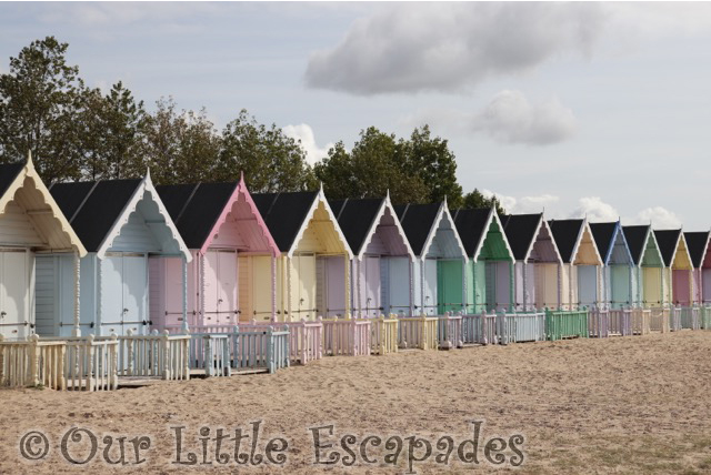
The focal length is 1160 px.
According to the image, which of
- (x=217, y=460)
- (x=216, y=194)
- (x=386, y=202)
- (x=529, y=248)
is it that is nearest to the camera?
(x=217, y=460)

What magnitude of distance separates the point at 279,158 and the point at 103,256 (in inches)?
1500

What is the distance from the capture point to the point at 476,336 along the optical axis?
3466 centimetres

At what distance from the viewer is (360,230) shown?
104 feet

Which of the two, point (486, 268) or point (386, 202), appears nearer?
point (386, 202)

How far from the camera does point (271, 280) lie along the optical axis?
28109 mm

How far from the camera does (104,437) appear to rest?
50.5 ft

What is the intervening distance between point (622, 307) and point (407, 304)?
41.9ft

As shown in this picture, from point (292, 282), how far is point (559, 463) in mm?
17339

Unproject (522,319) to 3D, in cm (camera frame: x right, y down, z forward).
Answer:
(523, 256, 3641)

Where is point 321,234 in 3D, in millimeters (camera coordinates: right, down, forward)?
(-904, -74, 31016)

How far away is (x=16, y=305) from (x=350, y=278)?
11.7 m

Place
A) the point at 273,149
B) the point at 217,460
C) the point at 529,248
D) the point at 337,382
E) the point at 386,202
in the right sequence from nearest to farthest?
the point at 217,460, the point at 337,382, the point at 386,202, the point at 529,248, the point at 273,149

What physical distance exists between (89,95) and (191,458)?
35482 millimetres

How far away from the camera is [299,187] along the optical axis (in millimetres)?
62969

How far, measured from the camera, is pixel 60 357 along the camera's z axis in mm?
20609

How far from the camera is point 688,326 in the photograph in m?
48.2

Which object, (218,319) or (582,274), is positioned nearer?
(218,319)

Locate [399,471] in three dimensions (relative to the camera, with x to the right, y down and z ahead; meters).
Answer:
(0.50, 2.67, 13.27)

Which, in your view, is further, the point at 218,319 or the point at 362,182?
the point at 362,182

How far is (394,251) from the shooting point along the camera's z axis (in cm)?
3444

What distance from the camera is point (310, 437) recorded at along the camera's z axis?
15.5 metres

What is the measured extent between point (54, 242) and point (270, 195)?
28.2ft
